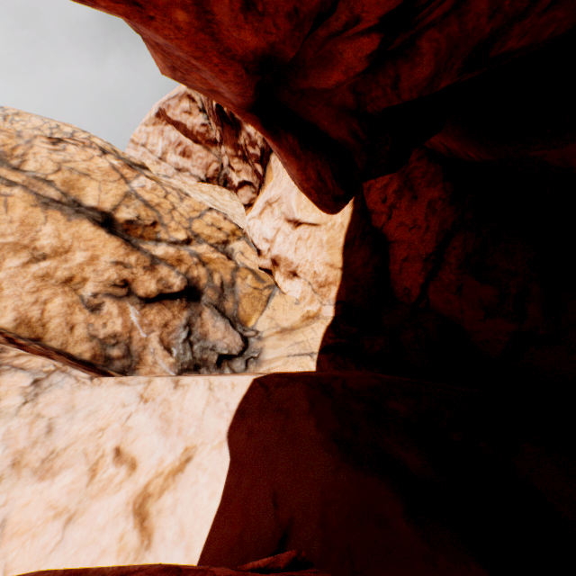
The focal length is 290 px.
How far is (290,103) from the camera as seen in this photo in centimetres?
485

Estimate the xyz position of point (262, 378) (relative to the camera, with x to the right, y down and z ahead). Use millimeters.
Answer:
(-501, 1768, 5629)

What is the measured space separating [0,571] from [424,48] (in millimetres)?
8587

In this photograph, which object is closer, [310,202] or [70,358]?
[70,358]

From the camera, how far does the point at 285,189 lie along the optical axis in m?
16.8

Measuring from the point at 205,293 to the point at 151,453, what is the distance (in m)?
11.0

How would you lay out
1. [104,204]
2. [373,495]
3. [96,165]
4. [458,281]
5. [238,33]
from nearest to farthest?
[238,33] < [373,495] < [458,281] < [104,204] < [96,165]

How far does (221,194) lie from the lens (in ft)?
94.4

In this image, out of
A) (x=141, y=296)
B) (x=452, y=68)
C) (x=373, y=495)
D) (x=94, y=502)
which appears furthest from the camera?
(x=141, y=296)

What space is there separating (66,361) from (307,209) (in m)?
12.4

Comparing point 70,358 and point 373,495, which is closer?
point 373,495

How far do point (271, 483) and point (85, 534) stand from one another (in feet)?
9.34

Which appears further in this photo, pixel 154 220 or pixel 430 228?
pixel 154 220

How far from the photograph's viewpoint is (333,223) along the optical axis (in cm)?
1533

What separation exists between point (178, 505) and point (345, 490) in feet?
7.79

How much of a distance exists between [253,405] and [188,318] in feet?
33.2

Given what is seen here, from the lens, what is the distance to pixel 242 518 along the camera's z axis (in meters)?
3.71

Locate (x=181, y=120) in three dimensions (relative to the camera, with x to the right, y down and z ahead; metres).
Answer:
(-10.64, -16.75, 28.73)

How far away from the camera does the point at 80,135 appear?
57.7ft

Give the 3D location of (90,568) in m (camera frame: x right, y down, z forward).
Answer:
(-1.04, 1.47, 1.51)

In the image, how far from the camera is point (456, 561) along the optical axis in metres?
2.88

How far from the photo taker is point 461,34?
262 cm

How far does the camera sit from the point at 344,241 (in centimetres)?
1505
